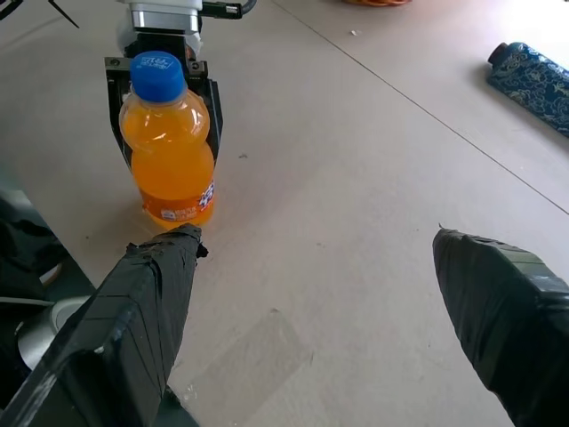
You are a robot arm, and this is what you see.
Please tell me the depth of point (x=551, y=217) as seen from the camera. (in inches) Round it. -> about 14 inches
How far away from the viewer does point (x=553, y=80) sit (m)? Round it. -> about 0.39 metres
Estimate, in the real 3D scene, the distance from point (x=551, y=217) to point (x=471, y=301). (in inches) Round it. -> about 14 inches
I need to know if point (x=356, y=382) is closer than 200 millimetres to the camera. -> no
